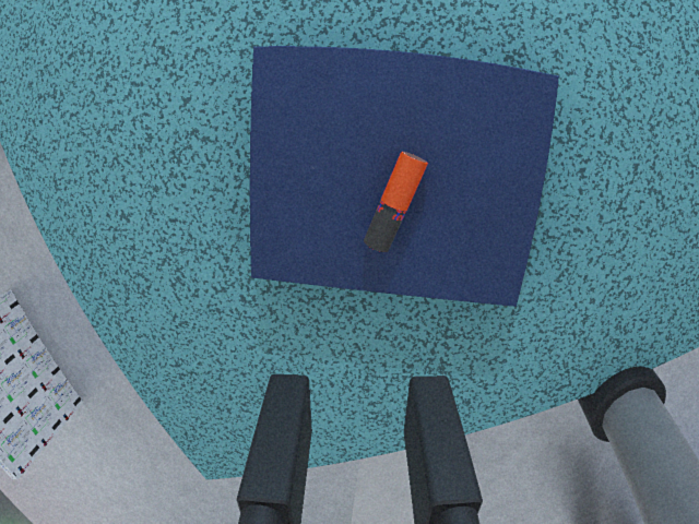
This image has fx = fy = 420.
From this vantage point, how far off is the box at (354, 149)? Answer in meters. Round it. 0.27 m or so.
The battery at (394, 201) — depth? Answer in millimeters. It's 260 mm away.
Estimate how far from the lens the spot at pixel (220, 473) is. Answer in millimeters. Maybe 464 mm.
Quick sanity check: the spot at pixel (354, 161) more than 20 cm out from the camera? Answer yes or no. yes
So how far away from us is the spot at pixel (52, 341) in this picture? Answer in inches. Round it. Somewhere near 65 in.
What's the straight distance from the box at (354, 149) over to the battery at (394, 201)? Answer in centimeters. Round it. ~4 cm
